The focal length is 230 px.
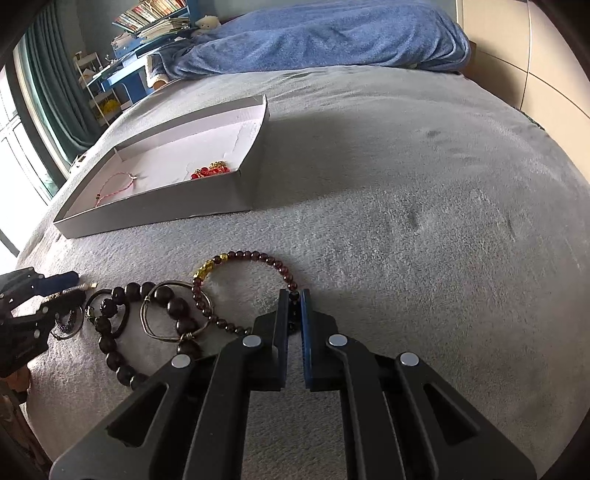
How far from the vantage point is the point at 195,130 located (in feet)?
0.95

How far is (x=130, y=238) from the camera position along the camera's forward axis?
0.18 metres

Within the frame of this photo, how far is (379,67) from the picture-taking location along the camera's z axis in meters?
0.55

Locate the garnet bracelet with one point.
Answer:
(254, 257)

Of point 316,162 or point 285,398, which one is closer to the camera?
point 285,398

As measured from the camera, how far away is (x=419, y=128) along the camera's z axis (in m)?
0.23

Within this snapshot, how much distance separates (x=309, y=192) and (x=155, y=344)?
0.16 m

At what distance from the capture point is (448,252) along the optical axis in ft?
0.41

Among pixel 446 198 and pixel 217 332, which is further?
pixel 446 198

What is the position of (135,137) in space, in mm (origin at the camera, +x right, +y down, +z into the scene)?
(-263, -175, 285)

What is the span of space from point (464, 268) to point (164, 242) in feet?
0.73

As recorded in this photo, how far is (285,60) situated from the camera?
2.156ft

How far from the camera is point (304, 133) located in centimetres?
24.4

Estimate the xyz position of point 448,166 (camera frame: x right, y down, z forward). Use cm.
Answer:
(15.8, -7.7, 18.0)

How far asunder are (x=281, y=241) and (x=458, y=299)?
120 mm

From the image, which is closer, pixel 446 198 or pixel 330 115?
pixel 446 198

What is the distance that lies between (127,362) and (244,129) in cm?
27.9

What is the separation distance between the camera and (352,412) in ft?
0.14
